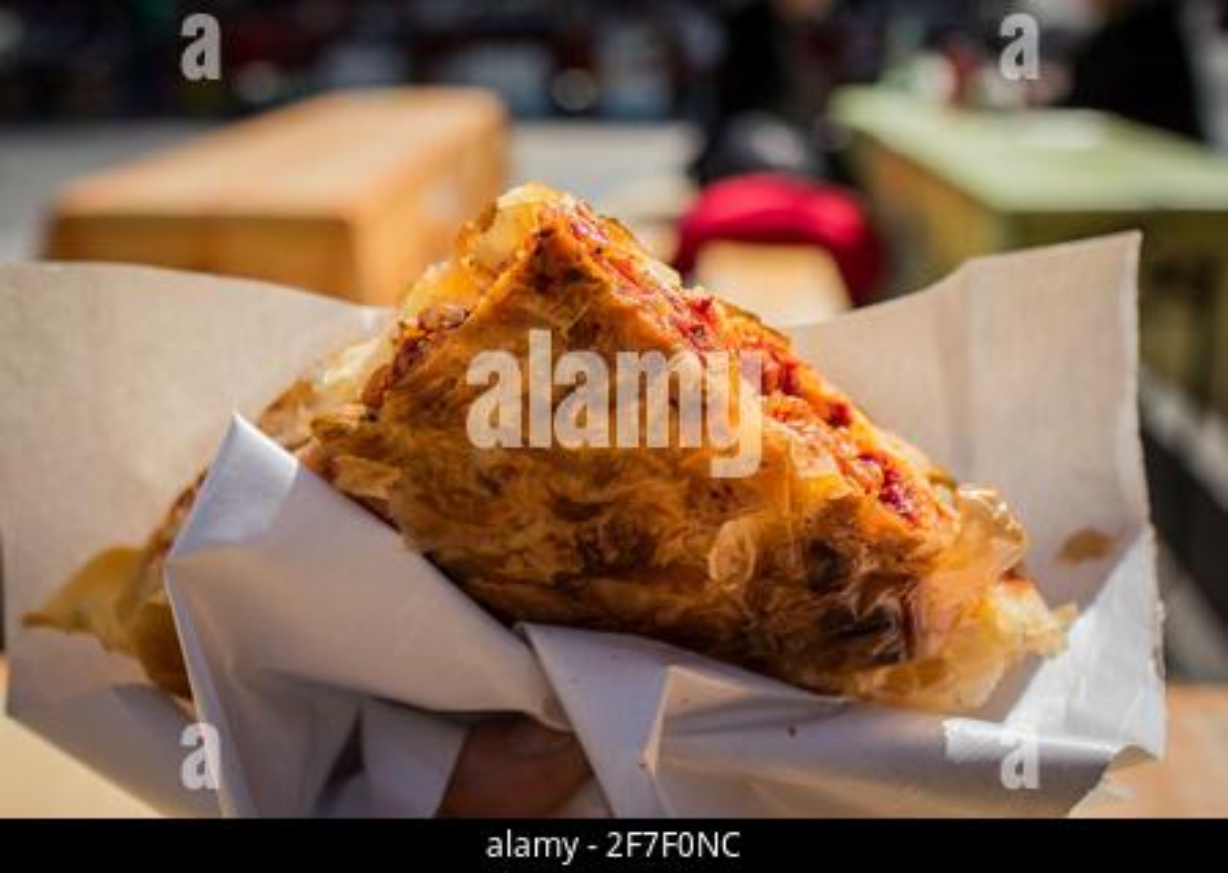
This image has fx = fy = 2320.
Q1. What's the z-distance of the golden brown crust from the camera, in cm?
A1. Roughly 42.6 centimetres

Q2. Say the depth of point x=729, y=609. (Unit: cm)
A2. Roughly 43.3 centimetres

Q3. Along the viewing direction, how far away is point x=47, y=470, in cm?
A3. Roughly 47.0 centimetres

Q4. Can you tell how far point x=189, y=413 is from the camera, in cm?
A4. Roughly 47.2 centimetres

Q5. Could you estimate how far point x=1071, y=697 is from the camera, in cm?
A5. Roughly 44.9 centimetres

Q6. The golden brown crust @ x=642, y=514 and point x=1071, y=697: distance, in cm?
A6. Roughly 9.4 centimetres

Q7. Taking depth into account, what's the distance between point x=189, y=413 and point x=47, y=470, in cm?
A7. Roughly 3.1 centimetres

